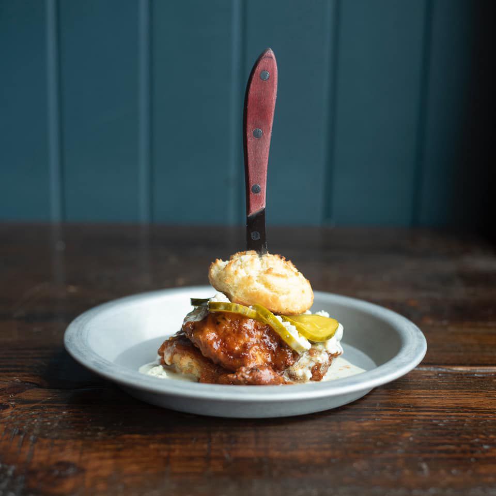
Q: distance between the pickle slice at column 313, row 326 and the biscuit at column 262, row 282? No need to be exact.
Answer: 4 cm.
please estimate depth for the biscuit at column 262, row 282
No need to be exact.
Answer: 58 cm.
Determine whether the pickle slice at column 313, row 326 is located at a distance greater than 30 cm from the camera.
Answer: Yes.
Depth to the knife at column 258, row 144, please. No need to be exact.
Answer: 58 cm.
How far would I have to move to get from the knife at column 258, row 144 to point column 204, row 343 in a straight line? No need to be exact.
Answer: 14 cm.
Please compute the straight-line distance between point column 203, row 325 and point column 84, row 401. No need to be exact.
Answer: 9 cm.
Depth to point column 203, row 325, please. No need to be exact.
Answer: 57 cm.
